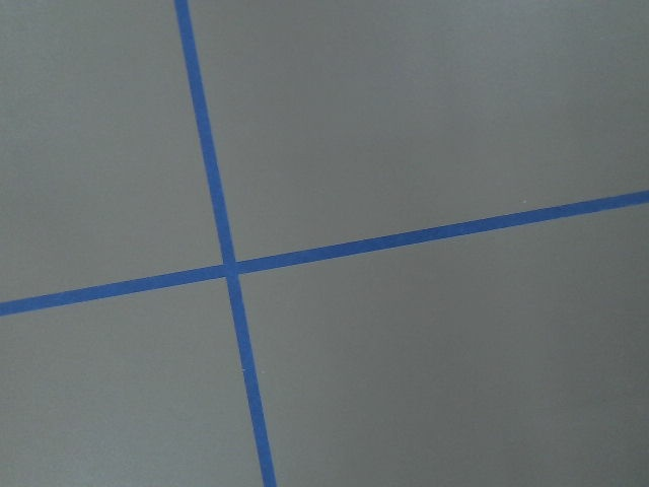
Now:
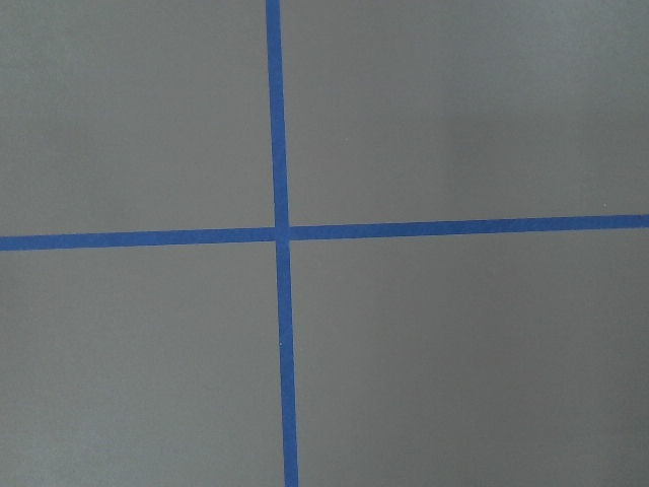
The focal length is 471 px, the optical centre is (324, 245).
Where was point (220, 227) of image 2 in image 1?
[173, 271]
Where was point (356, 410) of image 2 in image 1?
[322, 420]
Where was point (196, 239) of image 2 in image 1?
[153, 285]
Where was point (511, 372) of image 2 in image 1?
[460, 366]
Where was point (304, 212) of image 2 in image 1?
[249, 247]
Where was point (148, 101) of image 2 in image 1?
[92, 166]
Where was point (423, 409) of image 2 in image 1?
[383, 411]
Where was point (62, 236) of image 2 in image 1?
[30, 300]
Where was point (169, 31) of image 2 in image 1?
[102, 100]
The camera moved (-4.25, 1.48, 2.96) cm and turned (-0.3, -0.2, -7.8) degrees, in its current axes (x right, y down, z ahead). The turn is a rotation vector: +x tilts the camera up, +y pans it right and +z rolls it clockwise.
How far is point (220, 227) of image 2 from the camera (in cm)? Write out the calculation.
Same point in image 1: (173, 271)
Lens distortion: small
Corrected for the turn = (173, 271) rotated by (0.3, 0.2, 7.8) degrees = (173, 248)
Shift in x = 173 - 220 = -47 px
Pixels from centre = 173 - 324 = -151 px
Depth = (focal length * move right - pixels from centre * move ahead) / shift = (471 * (-4.25) - (-151) * 2.96) / (-47) = (-2001.75 - (-446.96)) / (-47) = -1554.79 / (-47) = 33.1 cm
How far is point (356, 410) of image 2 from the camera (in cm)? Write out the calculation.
Same point in image 1: (322, 420)
Lens distortion: small
Corrected for the turn = (322, 420) rotated by (0.3, 0.2, 7.8) degrees = (300, 415)
Shift in x = 300 - 356 = -56 px
Pixels from centre = 300 - 324 = -24 px
Depth = (focal length * move right - pixels from centre * move ahead) / shift = (471 * (-4.25) - (-24) * 2.96) / (-56) = (-2001.75 - (-71.04)) / (-56) = -1930.71 / (-56) = 34.5 cm
